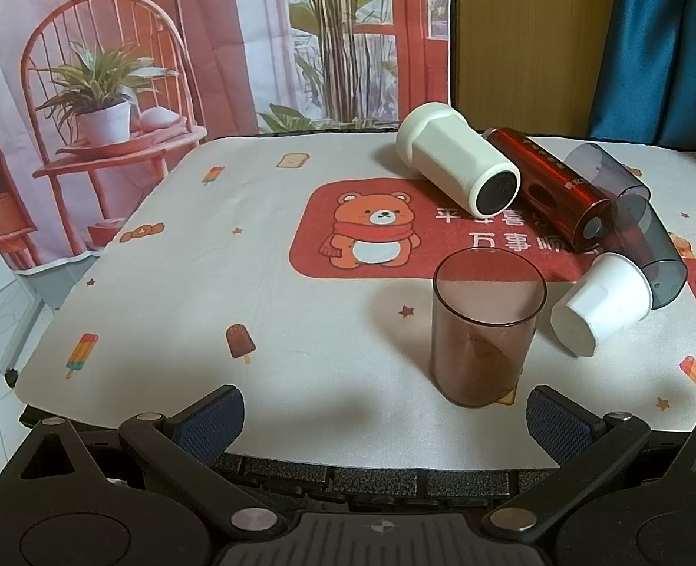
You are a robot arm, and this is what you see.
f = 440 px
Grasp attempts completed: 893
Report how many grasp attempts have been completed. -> 893 grasp attempts
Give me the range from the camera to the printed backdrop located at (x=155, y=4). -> Around 63.4 cm
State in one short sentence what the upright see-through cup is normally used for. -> It is normally used for holding drinks.
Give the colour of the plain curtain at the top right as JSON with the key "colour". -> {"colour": "blue"}
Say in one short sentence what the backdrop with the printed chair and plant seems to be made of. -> It seems to be made of fabric.
